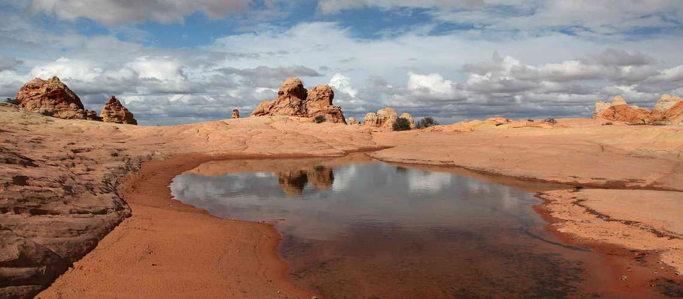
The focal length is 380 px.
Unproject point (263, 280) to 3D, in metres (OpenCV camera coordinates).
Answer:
(-1.84, 3.09, 8.98)

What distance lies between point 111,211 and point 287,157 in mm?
30884

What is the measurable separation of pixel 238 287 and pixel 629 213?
14576 mm

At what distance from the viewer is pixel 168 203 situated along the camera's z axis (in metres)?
17.1

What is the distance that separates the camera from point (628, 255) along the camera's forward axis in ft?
35.7

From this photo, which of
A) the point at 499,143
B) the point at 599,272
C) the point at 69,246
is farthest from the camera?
the point at 499,143

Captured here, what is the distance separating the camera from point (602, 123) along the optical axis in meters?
53.1

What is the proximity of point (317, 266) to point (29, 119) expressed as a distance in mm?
45870

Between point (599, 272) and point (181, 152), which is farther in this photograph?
point (181, 152)

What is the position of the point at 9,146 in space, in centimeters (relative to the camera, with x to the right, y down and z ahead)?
(-1606, -13, 1848)

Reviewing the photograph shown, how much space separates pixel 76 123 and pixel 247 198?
123 feet

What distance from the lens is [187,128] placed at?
5191 centimetres

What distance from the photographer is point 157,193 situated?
63.6ft

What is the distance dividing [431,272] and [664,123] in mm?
46939

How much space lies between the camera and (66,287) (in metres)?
6.96

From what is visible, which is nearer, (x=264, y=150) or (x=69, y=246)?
(x=69, y=246)

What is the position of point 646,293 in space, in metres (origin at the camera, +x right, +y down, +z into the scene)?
(6.98, 3.29, 8.73)

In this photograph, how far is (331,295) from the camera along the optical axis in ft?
28.8

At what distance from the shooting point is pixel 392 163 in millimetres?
37875

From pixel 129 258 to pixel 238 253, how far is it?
107 inches

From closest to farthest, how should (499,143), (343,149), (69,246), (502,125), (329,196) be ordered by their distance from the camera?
(69,246) < (329,196) < (499,143) < (343,149) < (502,125)

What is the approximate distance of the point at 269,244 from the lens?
473 inches

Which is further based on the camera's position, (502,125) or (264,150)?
(502,125)
